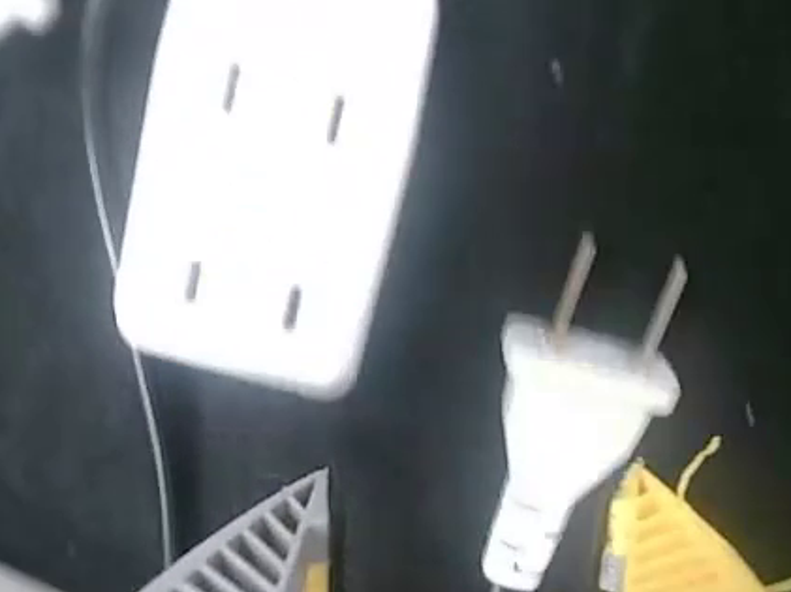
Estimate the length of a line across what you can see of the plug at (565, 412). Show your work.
True size: about 2.1 cm
Endpoints: (503, 407), (650, 420)
Size in pixels = sqrt((650 - 503)^2 + (420 - 407)^2) = 148 px
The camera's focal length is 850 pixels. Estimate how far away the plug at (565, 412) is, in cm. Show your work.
Depth = focal length * true size / size in pixels = 850 * 2.1 / 148 = 12.1 cm
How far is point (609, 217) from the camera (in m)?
0.120
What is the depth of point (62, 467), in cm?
13.1
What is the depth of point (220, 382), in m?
0.127
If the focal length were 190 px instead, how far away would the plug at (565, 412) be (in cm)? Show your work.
Depth = focal length * true size / size in pixels = 190 * 2.1 / 148 = 2.7 cm
